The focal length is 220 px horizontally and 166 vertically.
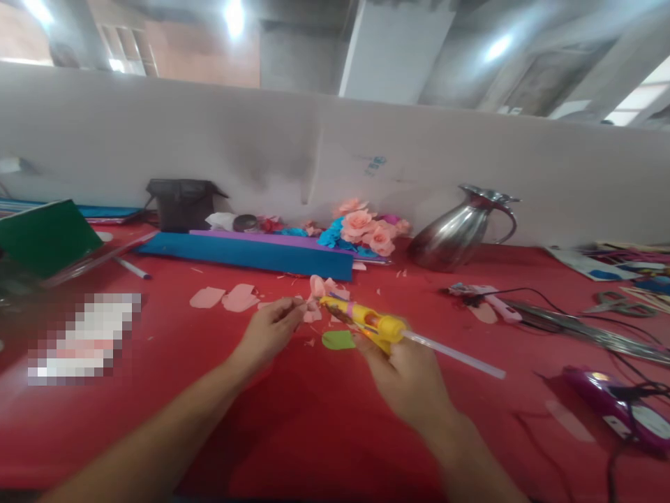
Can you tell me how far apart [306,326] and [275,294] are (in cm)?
10.3

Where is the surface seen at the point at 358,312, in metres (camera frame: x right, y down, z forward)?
(0.023, 0.085, 0.237)

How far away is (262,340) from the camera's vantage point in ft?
0.784

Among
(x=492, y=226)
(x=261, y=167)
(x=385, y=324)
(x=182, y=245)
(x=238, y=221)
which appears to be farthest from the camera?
(x=492, y=226)

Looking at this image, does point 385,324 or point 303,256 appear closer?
point 385,324

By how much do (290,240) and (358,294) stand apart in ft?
0.806

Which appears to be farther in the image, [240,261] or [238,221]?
[238,221]

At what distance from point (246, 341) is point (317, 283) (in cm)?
13.2

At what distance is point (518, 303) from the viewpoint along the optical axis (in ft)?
1.815

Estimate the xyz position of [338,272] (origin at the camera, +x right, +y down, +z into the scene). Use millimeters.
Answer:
(4, 62, 495)

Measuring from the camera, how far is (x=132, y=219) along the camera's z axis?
20.94 inches

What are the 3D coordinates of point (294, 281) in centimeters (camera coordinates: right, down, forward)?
(-8.8, 8.6, 46.1)

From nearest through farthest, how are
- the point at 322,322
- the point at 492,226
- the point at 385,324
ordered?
1. the point at 385,324
2. the point at 322,322
3. the point at 492,226

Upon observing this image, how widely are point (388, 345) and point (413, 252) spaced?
44.4cm

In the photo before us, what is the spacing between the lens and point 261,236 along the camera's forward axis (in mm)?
560

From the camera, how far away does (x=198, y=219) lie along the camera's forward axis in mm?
527

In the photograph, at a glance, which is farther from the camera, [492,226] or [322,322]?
[492,226]

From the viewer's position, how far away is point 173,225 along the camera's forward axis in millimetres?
516

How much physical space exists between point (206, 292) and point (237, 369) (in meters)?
0.230

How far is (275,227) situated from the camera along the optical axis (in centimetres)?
60.7

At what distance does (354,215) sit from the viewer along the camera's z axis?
534mm

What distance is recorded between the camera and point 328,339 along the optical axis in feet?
1.166

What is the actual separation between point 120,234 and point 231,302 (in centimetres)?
41.8
